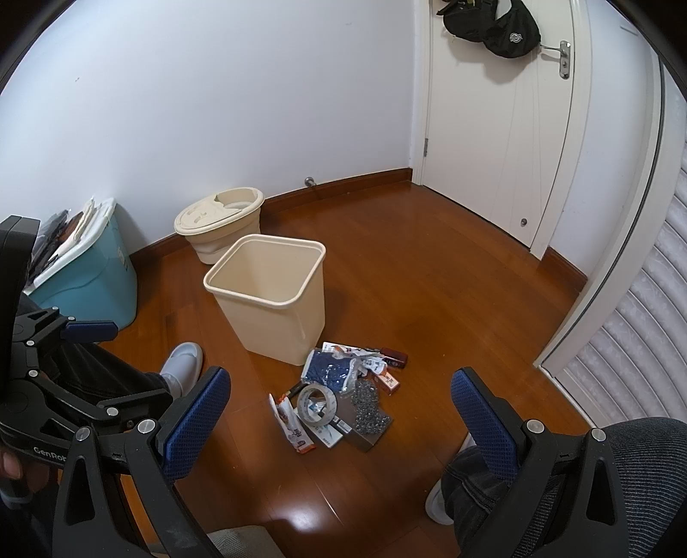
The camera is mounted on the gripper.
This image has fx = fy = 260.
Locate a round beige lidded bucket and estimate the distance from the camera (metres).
(219, 219), 0.84 m
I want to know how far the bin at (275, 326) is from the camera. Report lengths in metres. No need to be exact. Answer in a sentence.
The distance from the camera to the bin at (275, 326) comes out to 0.54 m.
